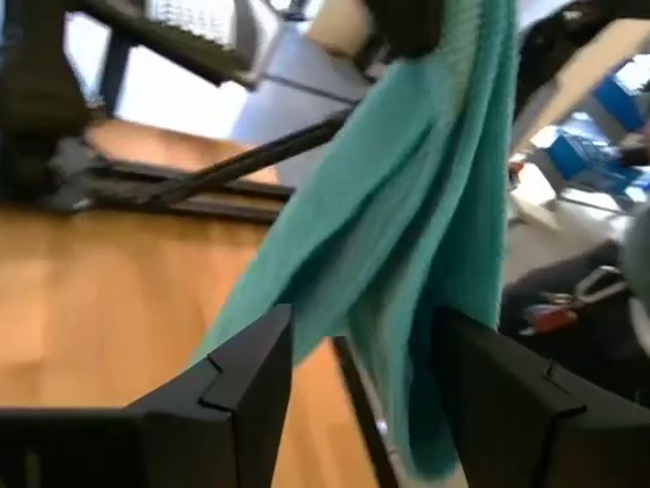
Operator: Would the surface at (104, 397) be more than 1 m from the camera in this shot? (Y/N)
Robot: N.
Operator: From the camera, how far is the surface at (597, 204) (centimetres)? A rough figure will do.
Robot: 338 cm from the camera.
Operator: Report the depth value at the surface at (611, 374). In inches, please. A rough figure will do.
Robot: About 27 in from the camera.
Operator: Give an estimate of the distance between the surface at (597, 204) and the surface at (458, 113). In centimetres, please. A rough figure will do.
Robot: That's roughly 390 cm.
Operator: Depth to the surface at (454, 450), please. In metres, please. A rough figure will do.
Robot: Somewhere near 0.10 m.
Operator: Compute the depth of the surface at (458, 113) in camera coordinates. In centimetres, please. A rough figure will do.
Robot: Approximately 9 cm.
